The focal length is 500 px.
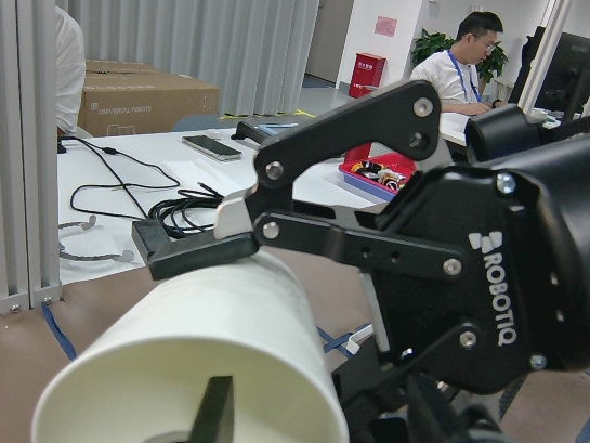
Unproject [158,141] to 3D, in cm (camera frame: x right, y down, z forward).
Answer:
(-35.7, -21.0, 131.1)

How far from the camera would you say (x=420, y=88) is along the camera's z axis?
14.9 cm

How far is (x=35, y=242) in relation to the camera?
19.06 inches

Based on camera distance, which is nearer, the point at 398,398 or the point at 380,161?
the point at 398,398

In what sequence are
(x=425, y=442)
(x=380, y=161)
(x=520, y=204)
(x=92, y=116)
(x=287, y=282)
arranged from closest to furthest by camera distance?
(x=425, y=442), (x=520, y=204), (x=287, y=282), (x=380, y=161), (x=92, y=116)

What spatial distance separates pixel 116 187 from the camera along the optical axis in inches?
39.79

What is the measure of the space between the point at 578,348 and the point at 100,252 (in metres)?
0.747

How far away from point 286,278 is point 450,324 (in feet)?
0.191

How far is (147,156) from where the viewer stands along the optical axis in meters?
1.197

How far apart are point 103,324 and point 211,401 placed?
1.413 feet

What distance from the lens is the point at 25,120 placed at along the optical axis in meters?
0.431

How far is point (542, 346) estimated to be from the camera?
16.5 centimetres

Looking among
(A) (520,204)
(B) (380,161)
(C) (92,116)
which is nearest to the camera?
(A) (520,204)

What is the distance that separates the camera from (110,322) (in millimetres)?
528

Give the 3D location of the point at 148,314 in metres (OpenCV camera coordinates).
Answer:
(-0.040, 0.026, 0.138)

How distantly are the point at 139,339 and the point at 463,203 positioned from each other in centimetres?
10.3

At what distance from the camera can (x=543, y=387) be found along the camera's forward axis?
571 mm

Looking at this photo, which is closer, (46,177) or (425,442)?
(425,442)

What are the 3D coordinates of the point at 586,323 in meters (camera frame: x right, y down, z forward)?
(0.082, 0.029, 0.141)

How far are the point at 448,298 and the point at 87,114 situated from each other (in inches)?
112.29

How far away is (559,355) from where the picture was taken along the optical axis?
15.8 cm

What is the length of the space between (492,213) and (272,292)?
2.88 inches

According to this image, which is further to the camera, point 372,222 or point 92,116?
point 92,116
